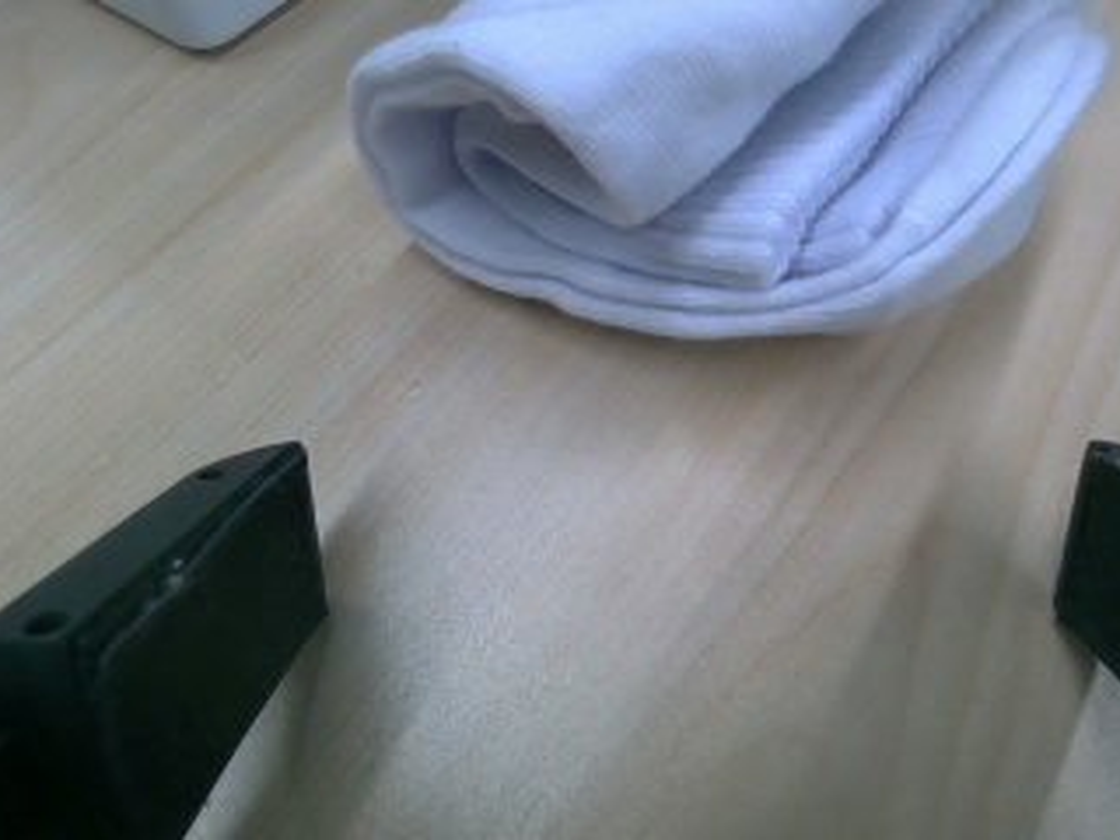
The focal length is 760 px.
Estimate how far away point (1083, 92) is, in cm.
8.7
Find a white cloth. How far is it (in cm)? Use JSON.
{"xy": [698, 166], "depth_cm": 8.3}
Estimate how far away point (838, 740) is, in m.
0.090
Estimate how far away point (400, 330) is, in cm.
11.5
